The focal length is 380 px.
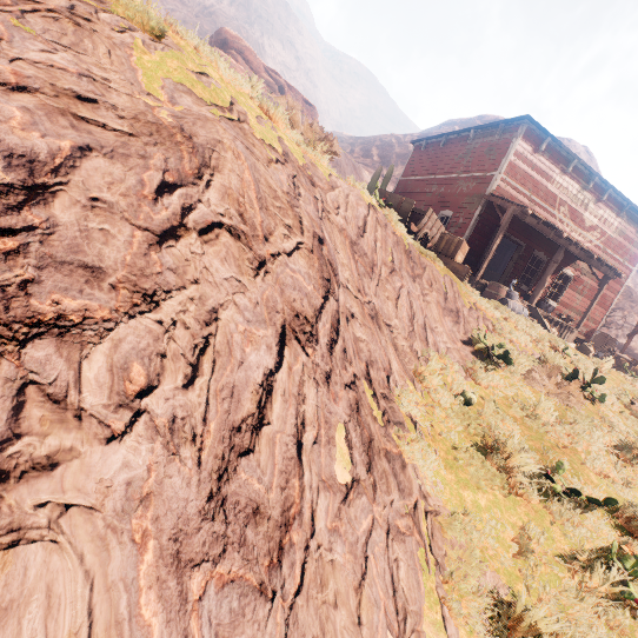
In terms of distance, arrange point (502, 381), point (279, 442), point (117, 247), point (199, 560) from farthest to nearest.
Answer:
point (502, 381) > point (279, 442) > point (117, 247) > point (199, 560)

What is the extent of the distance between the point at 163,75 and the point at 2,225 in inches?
97.5

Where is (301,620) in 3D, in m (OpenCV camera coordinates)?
(-0.08, 1.49, 1.82)

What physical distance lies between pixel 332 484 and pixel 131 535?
1403mm

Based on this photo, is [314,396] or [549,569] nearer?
[314,396]

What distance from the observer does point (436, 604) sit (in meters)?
2.57

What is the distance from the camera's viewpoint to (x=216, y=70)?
4.86 metres

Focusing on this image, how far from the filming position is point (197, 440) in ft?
5.42

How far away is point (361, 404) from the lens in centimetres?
330

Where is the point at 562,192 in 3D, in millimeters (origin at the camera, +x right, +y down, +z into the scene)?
(10273, -5326, 16013)

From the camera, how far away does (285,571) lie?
1.85 meters

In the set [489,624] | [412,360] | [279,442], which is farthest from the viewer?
[412,360]

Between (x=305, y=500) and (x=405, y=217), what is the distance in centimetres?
877

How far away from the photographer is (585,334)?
19.2 meters

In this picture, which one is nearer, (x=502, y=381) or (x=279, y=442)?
(x=279, y=442)

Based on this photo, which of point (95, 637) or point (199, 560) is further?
point (199, 560)

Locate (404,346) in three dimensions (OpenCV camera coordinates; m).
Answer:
(1.30, 0.43, 5.70)

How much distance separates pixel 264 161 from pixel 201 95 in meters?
0.77

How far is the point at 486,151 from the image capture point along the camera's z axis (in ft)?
52.4

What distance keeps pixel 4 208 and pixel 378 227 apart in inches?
224

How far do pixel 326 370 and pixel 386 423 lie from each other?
39.0 inches

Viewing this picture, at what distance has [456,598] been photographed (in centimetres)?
271

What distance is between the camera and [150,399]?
1567 mm
